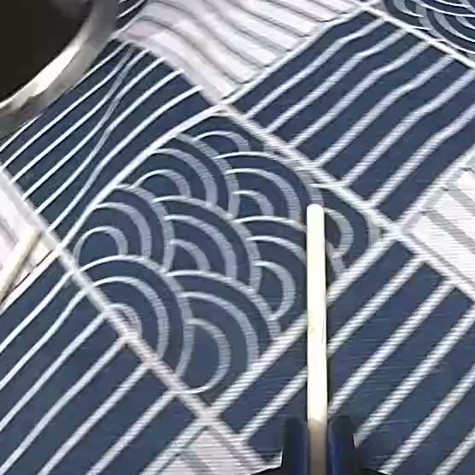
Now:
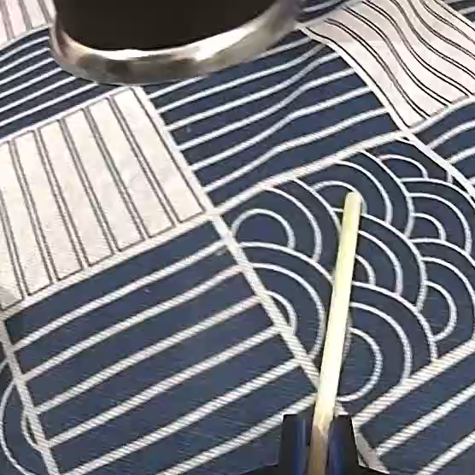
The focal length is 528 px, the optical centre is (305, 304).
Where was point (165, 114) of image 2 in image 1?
[9, 167]
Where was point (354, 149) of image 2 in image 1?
[170, 135]
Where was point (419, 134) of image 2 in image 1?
[236, 104]
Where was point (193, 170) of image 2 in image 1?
[39, 212]
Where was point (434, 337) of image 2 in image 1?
[273, 315]
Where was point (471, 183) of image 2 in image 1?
[293, 145]
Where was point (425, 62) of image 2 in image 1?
[237, 27]
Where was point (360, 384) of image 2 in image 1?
[209, 374]
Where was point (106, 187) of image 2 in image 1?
out of view
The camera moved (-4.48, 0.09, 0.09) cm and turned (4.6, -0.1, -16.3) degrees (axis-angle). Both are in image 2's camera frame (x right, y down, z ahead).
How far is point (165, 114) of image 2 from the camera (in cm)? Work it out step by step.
Match in image 1: (9, 167)
Lens distortion: too large to triangulate
Depth by eye ≈ 17.8 cm
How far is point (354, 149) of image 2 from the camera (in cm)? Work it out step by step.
Match in image 1: (170, 135)
Lens distortion: too large to triangulate
Depth by eye ≈ 17.1 cm
